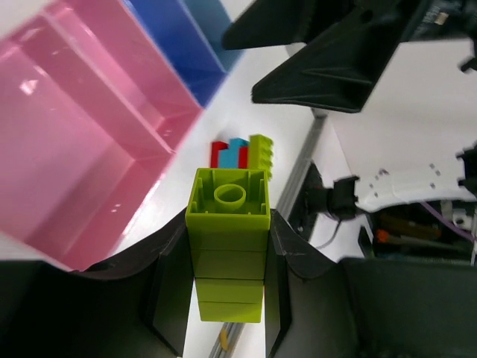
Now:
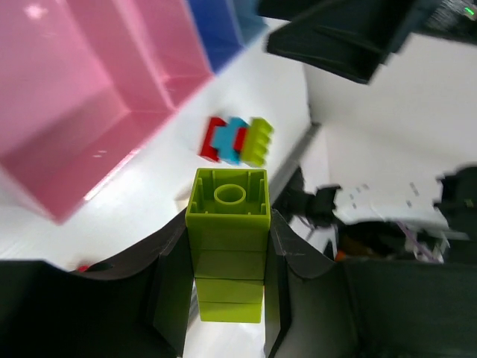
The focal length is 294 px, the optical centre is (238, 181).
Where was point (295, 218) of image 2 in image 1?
[320, 214]
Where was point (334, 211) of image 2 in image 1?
[356, 202]
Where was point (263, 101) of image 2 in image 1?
[261, 112]
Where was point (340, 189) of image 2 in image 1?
[359, 179]
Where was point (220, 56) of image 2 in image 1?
[206, 87]
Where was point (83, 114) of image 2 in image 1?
[95, 174]
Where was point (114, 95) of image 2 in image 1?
[118, 150]
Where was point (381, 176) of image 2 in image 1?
[400, 153]
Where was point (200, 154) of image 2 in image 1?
hidden
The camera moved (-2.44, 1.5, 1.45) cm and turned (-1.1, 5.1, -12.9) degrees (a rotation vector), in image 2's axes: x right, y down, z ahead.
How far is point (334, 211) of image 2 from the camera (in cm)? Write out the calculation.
In image 1: (356, 202)
Lens distortion: small
Without the rotation = (356, 202) rotated by (1.1, -5.1, 12.9) degrees = (320, 218)
Parallax in x = 320 - 334 = -14 px
Pixels from centre = 320 - 238 = 82 px
Depth = (focal length * move right - pixels from centre * move ahead) / parallax = (294 * (-2.44) - 82 * 1.45) / (-14) = (-717.36 - 118.9) / (-14) = -836.26 / (-14) = 59.7 cm
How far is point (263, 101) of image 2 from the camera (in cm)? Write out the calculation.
In image 1: (261, 112)
Lens distortion: small
Without the rotation = (261, 112) rotated by (1.1, -5.1, 12.9) degrees = (250, 110)
Parallax in x = 250 - 263 = -13 px
Pixels from centre = 250 - 238 = 12 px
Depth = (focal length * move right - pixels from centre * move ahead) / parallax = (294 * (-2.44) - 12 * 1.45) / (-13) = (-717.36 - 17.4) / (-13) = -734.76 / (-13) = 56.5 cm
